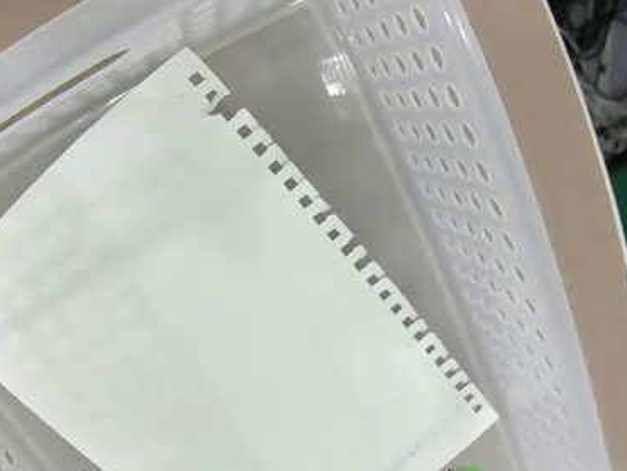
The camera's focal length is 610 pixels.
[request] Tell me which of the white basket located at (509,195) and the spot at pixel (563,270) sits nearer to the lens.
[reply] white basket located at (509,195)
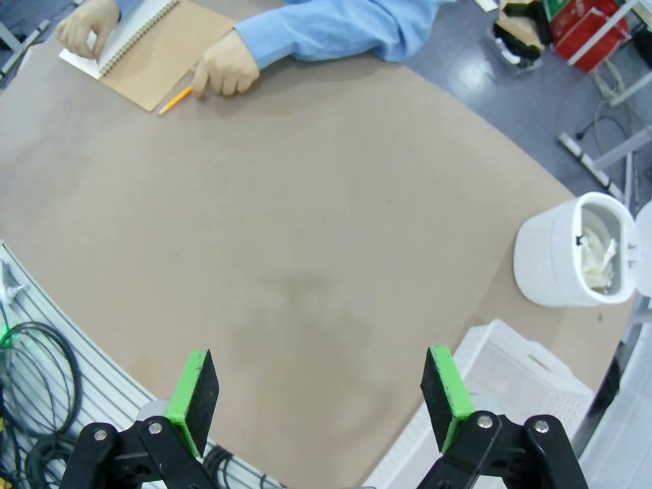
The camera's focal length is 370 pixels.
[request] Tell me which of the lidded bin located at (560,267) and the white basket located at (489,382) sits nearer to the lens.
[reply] lidded bin
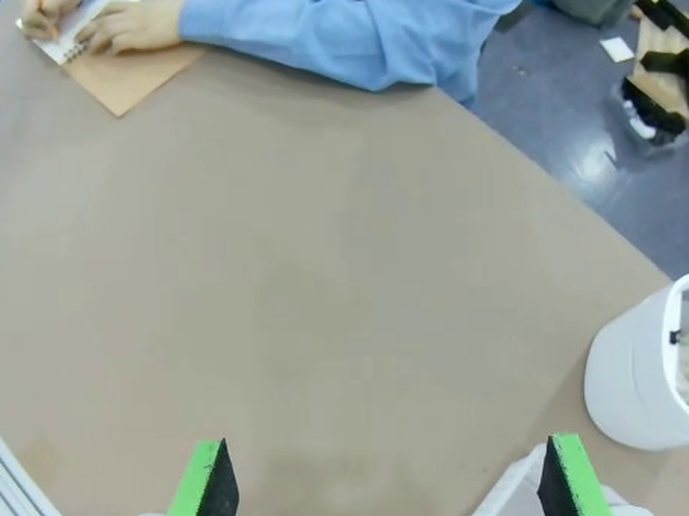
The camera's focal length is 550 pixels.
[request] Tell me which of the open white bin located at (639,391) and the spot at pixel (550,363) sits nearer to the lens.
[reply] open white bin located at (639,391)
